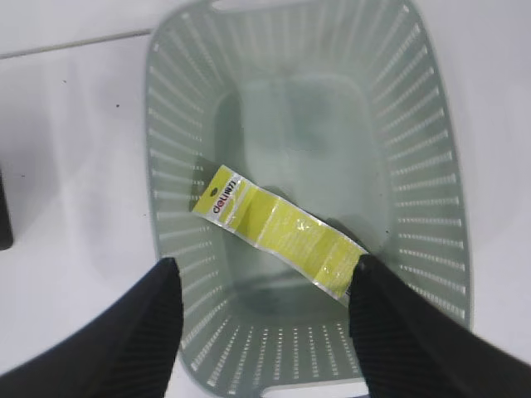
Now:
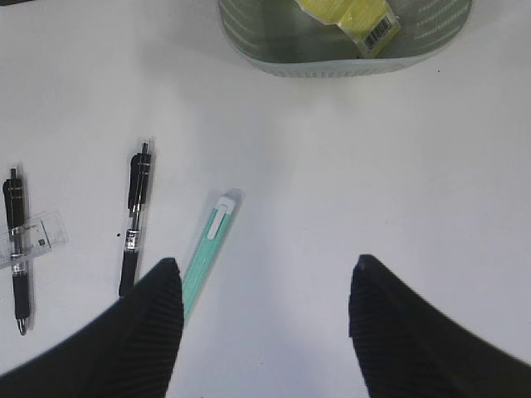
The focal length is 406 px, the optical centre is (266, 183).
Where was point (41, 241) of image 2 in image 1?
out of view
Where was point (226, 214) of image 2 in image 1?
out of view
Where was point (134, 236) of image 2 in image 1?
out of view
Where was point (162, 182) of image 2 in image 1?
out of view
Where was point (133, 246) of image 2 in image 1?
out of view
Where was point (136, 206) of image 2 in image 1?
out of view
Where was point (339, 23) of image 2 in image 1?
[316, 280]
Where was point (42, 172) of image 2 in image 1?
out of view
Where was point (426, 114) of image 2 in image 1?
hidden
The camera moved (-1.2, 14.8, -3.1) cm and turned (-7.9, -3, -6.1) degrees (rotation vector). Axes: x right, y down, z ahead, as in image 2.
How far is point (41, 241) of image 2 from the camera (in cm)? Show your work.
Same point in image 1: out of view, so can't triangulate
Depth by eye ≈ 35.9 cm
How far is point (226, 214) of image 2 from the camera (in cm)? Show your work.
Same point in image 1: out of view, so can't triangulate
Depth by eye ≈ 33.3 cm
